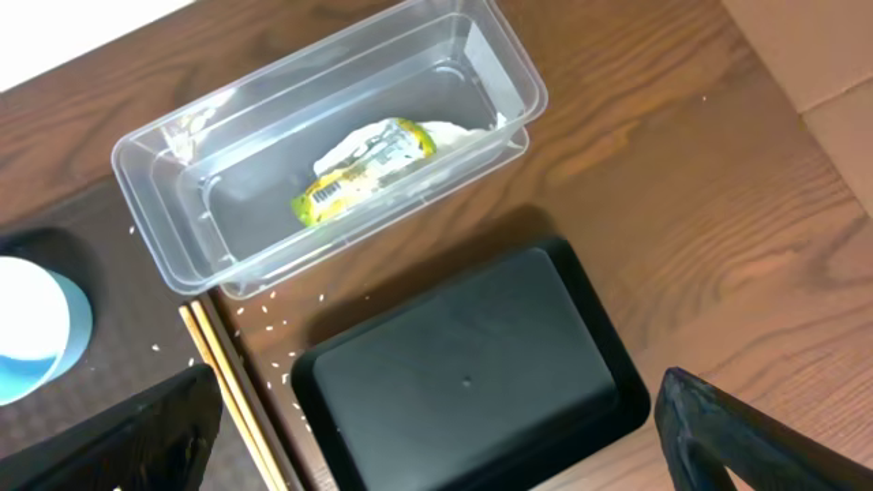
Please say if the black tray at (478,388) is on the left or right of the tool. Tell me briefly.
=> My answer: right.
What's the approach-axis offset to the black tray at (478,388) from the fingertips? Round it. Tell me briefly.
=> 24 cm.
